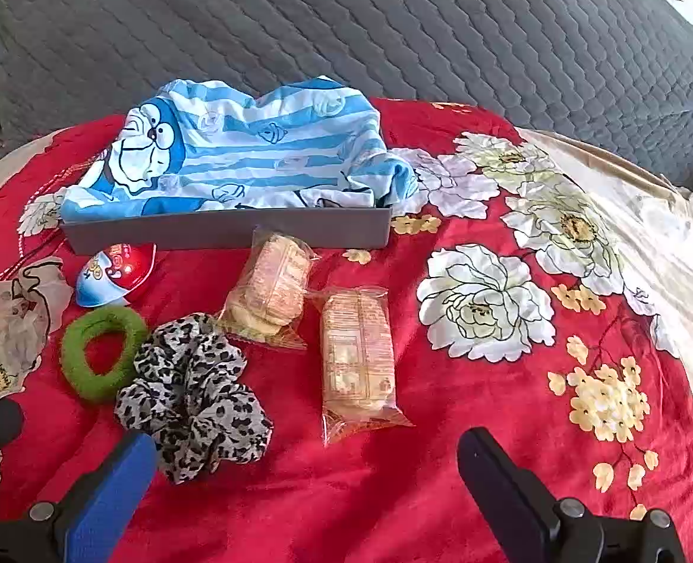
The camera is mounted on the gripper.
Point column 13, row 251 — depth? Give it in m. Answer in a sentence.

Point column 13, row 251 sits about 0.269 metres away.

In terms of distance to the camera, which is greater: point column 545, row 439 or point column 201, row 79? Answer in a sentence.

I'd go with point column 201, row 79.

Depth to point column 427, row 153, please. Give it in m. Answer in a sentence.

I'd estimate 0.420 metres.

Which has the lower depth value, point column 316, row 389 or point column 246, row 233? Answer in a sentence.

Point column 316, row 389 is nearer the lens.

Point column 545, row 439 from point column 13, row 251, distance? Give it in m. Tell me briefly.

Straight line: 0.497 metres.

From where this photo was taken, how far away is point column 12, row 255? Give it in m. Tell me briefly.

0.266 metres, roughly.

